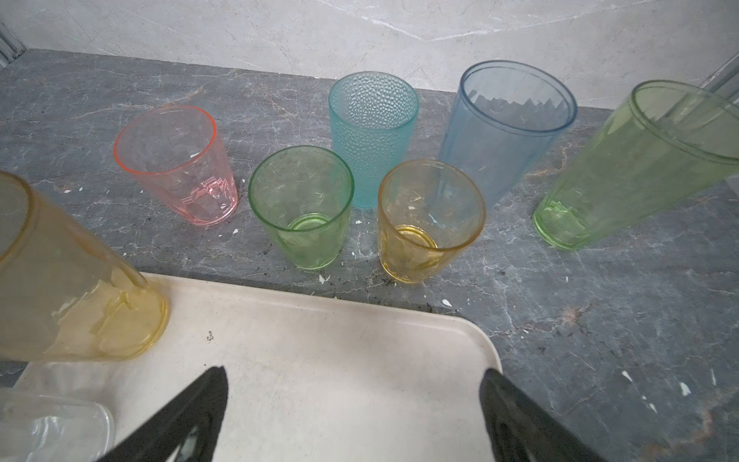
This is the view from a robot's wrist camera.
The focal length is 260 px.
Question: When shrinking the frame from the right edge only, which survives the crop longest, the pale blue tumbler at 496,97 or the tall green tumbler at 663,149?
Answer: The pale blue tumbler

Question: If x were measured rightward from the left edge, which of the tall green tumbler at 663,149 and the image centre would have the higher x, the object or the centre?
Answer: The object

Question: If this photo were mirrored left to right, would the pale blue tumbler at 496,97 end up on the left half?
Answer: Yes

